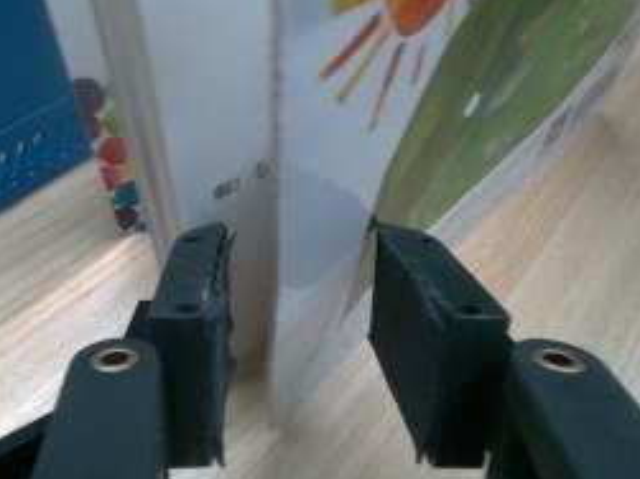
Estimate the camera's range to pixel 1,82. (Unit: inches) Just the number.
5.9
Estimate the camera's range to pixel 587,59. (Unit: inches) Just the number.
6.9
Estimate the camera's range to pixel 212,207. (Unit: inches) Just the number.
3.9
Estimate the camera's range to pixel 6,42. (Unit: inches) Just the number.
5.7
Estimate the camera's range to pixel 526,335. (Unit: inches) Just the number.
6.1
